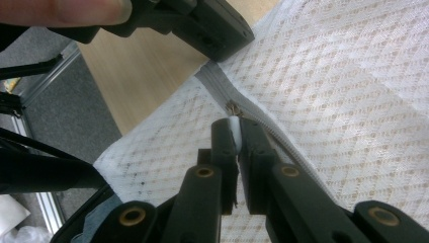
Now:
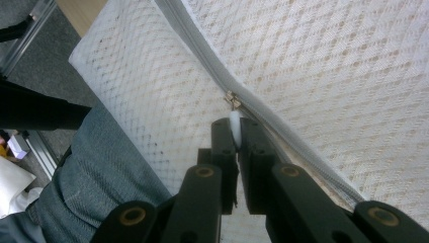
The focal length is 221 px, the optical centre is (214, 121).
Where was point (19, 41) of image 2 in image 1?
[45, 75]
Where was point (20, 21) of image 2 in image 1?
[50, 58]
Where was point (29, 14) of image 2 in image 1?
[60, 53]
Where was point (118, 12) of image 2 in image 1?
[170, 114]
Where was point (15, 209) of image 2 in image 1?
out of view
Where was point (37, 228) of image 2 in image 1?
out of view
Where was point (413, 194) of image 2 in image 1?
out of view
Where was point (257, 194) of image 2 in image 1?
on the gripper
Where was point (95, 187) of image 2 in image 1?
out of view
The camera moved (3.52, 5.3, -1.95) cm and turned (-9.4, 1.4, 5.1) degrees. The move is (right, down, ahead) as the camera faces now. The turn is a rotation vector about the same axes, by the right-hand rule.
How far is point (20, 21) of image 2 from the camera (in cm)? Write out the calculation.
Same point in image 1: (50, 58)
Lens distortion: small
Corrected for the turn = (50, 58) rotated by (9.4, -1.4, -5.1) degrees = (24, 32)
Parallax in y = 32 - 21 = 11 px
Pixels from centre = 32 - 121 = -89 px
Depth = (focal length * move down - pixels from centre * move ahead) / parallax = (221 * 5.3 - (-89) * (-1.95)) / 11 = (1171.3 - 173.55) / 11 = 997.75 / 11 = 90.7 cm
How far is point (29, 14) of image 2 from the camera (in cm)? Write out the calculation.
Same point in image 1: (60, 53)
Lens distortion: small
Corrected for the turn = (60, 53) rotated by (9.4, -1.4, -5.1) degrees = (34, 25)
Parallax in y = 25 - 14 = 11 px
Pixels from centre = 25 - 121 = -96 px
Depth = (focal length * move down - pixels from centre * move ahead) / parallax = (221 * 5.3 - (-96) * (-1.95)) / 11 = (1171.3 - 187.2) / 11 = 984.1 / 11 = 89.5 cm
